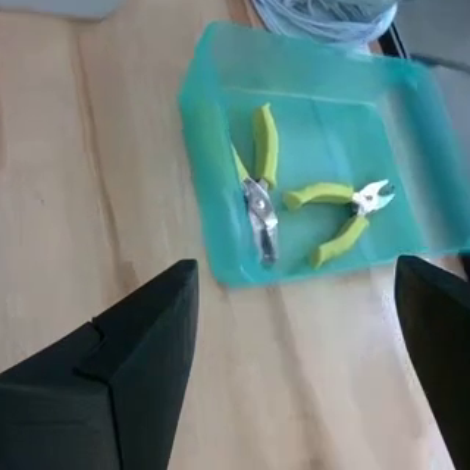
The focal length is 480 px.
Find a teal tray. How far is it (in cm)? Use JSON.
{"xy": [357, 107], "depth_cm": 49.4}
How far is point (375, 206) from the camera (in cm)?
43.3
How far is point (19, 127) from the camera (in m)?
0.304
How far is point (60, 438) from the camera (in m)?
0.047
